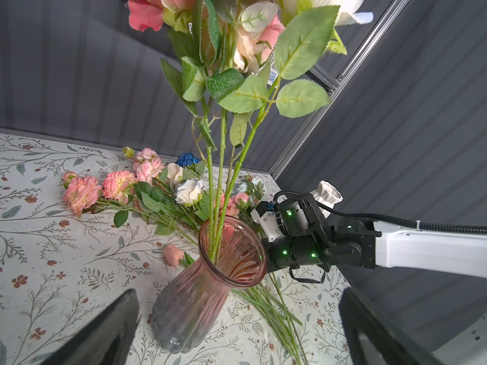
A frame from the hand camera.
Would you agree or disagree that, from the camera's view, the vase is not on the gripper's right?

agree

Would the pink rose at (118, 180) mostly fit inside a crop of the image's right half?

no

In image coordinates where y increases downward, which object has the bigger y value: the vase or the pink rose at (118, 180)?

the vase

If the robot's rightward approach in the camera view was meant to end in line with the vase, which error did it make, overshot or stopped short?

overshot

When handing tools across in bottom-to-top image order, which of the pink rose at (118, 180) or the vase passes over first?

the vase

Pushing it toward the image centre, which direction does the pink rose at (118, 180) go: left or right?

right

